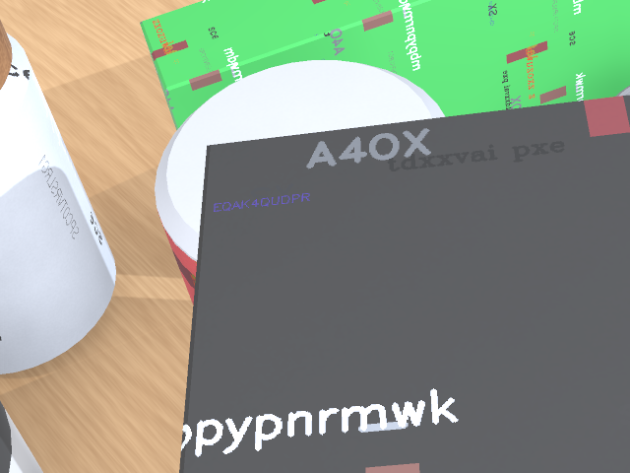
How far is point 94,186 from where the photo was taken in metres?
0.49

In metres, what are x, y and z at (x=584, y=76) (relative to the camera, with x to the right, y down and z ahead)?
(0.087, -0.052, 0.432)

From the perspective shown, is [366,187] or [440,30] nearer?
[366,187]

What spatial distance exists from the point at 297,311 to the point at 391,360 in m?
0.01

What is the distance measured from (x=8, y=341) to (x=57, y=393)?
24 mm

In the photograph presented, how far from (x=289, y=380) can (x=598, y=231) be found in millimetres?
46

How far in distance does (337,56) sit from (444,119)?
0.659 feet

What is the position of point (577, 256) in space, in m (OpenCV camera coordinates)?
(0.034, 0.003, 0.176)

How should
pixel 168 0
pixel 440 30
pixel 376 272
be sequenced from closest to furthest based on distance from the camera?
pixel 376 272, pixel 440 30, pixel 168 0

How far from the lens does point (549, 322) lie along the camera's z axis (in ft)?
0.56

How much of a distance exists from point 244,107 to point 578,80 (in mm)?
141

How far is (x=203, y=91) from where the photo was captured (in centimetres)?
38.8

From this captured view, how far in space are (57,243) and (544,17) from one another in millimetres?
164

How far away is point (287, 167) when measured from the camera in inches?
7.71

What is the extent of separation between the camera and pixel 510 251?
0.18 m

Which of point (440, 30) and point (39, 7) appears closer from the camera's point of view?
point (440, 30)

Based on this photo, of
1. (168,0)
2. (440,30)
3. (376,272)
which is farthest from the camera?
(168,0)

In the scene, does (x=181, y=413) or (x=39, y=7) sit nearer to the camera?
(x=181, y=413)

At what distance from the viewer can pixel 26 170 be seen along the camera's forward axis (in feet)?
1.26

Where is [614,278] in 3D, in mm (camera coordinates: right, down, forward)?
(39, 5, 172)

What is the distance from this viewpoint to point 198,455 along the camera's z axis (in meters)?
0.17

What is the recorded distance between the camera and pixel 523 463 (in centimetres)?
15.7

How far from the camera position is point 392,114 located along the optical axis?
0.33 m
